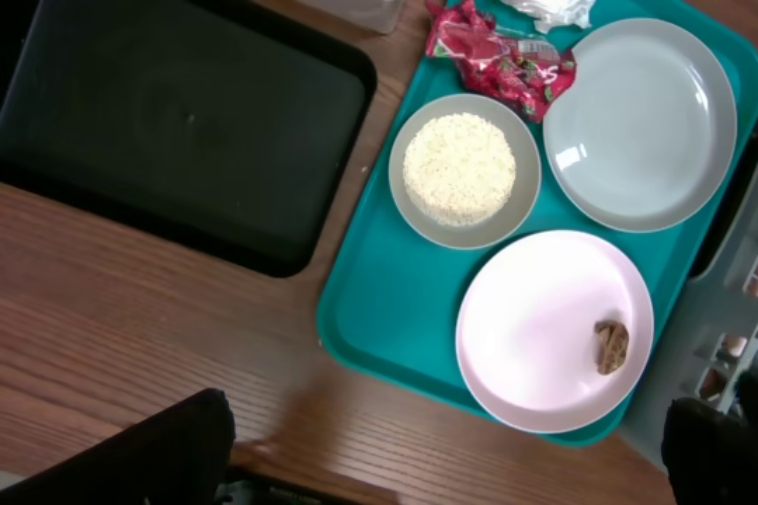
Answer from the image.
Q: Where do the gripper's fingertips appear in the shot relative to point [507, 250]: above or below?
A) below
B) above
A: A
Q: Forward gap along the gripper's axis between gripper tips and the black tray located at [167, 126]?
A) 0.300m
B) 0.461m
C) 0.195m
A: A
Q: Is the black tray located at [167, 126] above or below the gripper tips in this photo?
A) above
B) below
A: A
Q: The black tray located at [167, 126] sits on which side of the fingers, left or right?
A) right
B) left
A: B
